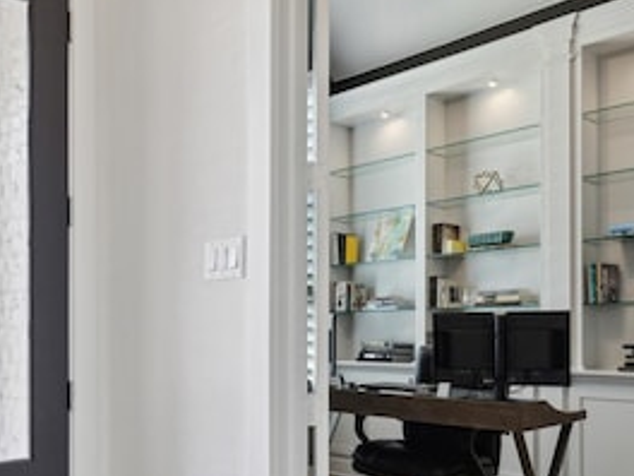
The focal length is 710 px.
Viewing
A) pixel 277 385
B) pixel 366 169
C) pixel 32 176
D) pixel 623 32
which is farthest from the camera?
pixel 366 169

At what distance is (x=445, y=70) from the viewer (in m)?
5.25

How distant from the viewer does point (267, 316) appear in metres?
1.87

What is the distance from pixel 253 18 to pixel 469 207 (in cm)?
357

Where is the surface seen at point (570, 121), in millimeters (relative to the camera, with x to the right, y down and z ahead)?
(1385, -631, 4675)

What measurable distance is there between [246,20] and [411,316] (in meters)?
3.63

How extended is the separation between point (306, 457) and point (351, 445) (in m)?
3.60

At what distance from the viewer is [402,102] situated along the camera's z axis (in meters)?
5.50

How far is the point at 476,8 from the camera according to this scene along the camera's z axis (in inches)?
201

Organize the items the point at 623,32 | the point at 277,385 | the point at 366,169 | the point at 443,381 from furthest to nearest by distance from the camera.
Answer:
the point at 366,169 > the point at 623,32 > the point at 443,381 > the point at 277,385

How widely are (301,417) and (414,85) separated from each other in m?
3.88

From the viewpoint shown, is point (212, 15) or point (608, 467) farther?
point (608, 467)

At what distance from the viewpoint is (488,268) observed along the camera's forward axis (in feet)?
17.0

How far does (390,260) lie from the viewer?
550cm

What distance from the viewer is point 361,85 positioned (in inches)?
227

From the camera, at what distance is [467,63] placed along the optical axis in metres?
5.14

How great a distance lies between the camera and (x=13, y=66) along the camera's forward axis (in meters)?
2.26

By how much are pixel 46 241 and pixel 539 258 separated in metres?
3.47

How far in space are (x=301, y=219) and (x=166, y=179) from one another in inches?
20.0

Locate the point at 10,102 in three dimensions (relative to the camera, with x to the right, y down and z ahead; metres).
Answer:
(-1.00, -0.45, 2.24)

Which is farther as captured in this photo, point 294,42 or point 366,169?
point 366,169

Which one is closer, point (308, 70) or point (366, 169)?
point (308, 70)

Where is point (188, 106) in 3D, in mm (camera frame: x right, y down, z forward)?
(-397, -389, 2176)
